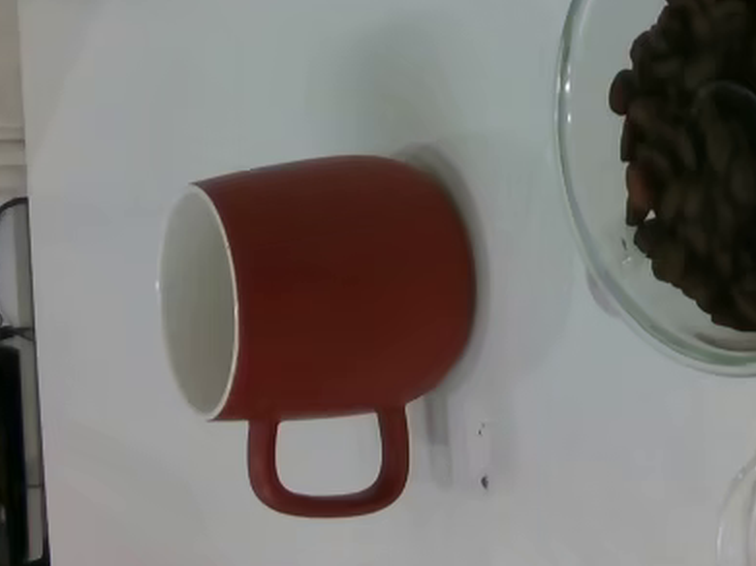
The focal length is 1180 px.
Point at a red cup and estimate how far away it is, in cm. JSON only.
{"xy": [315, 280], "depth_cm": 36.6}
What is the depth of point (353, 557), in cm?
49.2
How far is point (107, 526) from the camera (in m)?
0.809
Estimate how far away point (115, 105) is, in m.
0.755
